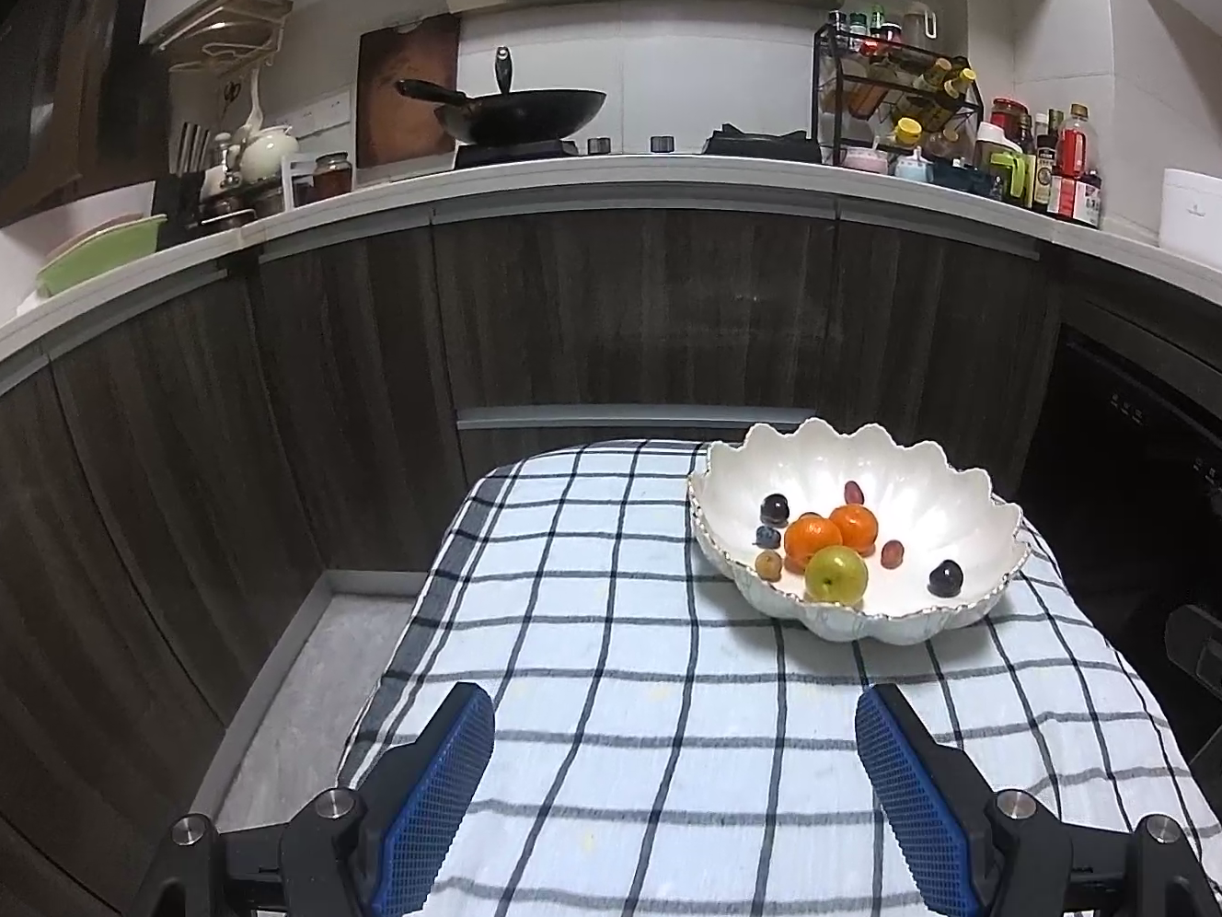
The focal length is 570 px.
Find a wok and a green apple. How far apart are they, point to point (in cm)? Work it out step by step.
Wok: at (516, 114), depth ≈ 74.4 cm
Green apple: at (835, 574), depth ≈ 39.3 cm
Gap in the image plane ≈ 85.2 cm
Depth gap = 74.4 − 39.3 = 35.1 cm
Total distance = √(gap in the image plane² + depth gap²) = √(85.2² + 35.1²) = 92.1 cm
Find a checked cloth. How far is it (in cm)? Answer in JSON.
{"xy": [645, 745], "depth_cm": 32.5}
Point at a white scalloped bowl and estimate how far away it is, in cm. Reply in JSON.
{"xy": [921, 492], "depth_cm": 51.0}
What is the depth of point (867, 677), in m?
0.37
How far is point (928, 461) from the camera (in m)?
0.51
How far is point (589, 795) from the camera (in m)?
0.29
